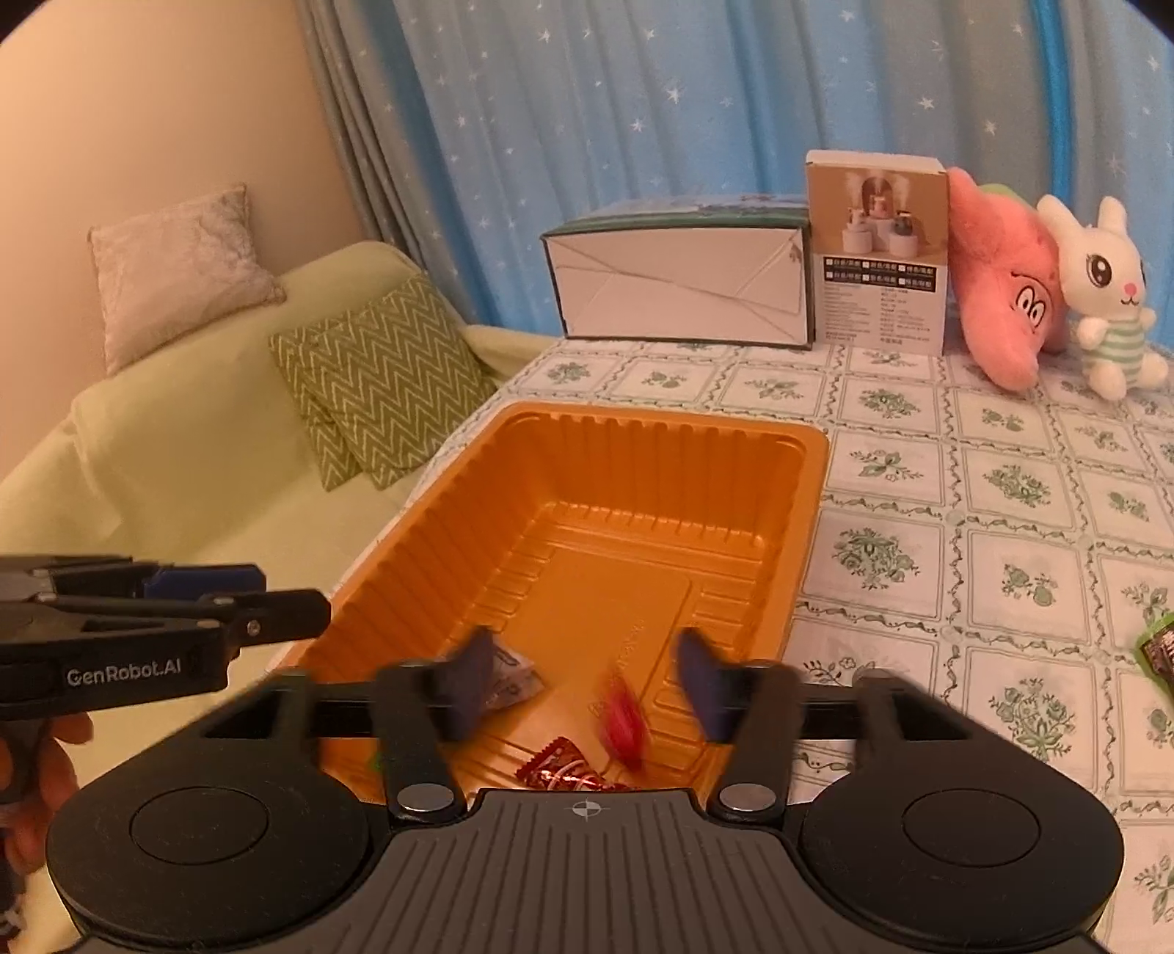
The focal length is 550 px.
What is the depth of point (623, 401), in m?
0.467
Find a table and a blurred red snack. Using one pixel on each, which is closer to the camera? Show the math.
Table: pixel (1028, 469), depth ≈ 29.7 cm
Blurred red snack: pixel (624, 723), depth ≈ 22.8 cm
Comparison: 22.8 < 29.7
Answer: blurred red snack
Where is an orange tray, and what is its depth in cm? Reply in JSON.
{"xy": [800, 513], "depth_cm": 24.0}
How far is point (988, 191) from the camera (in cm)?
36.2
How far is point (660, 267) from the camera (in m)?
0.500
